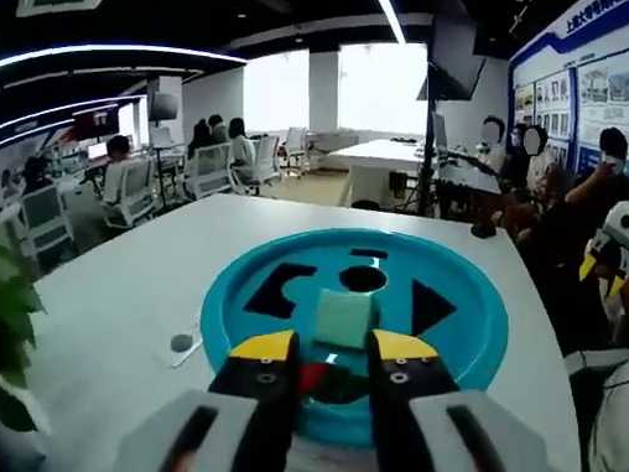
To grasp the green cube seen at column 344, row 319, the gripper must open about 2.8 cm.
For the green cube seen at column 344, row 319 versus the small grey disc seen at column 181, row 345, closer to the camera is the green cube.
